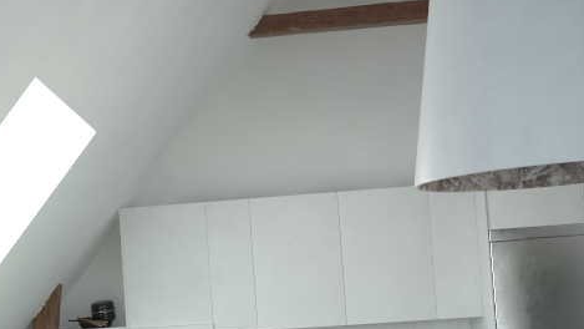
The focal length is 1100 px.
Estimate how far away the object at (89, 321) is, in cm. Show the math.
Edges: (69, 319), (110, 325)
Real span ≈ 30.1 cm
Apparent span = √((110 − 69)² + (325 − 319)²) = 41 px
Depth = focal length × real span ÷ apparent span = 1100 × 30.1 ÷ 41 = 807.6 cm
